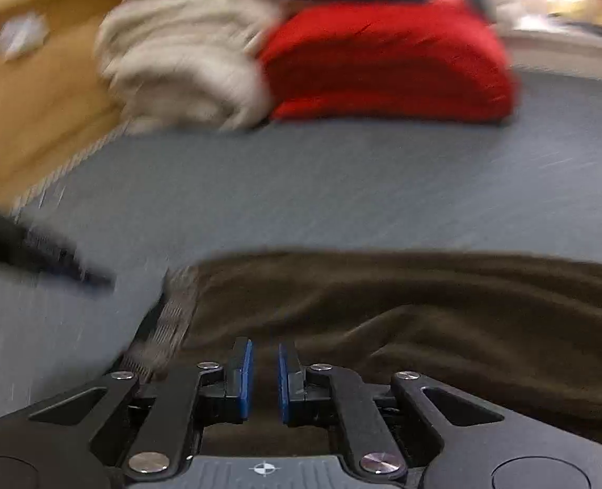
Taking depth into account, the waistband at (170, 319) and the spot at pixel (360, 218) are three hundred thirteen millimetres apart.
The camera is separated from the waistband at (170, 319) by four hundred fifty millimetres.
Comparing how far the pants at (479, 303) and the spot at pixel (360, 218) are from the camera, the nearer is the pants at (479, 303).
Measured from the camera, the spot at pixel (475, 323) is three hundred fifty-two millimetres away.
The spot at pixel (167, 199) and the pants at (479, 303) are six hundred thirty millimetres apart.
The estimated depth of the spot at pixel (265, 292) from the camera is four hundred forty-five millimetres.
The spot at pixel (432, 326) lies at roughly three hundred fifty-five millimetres from the camera.
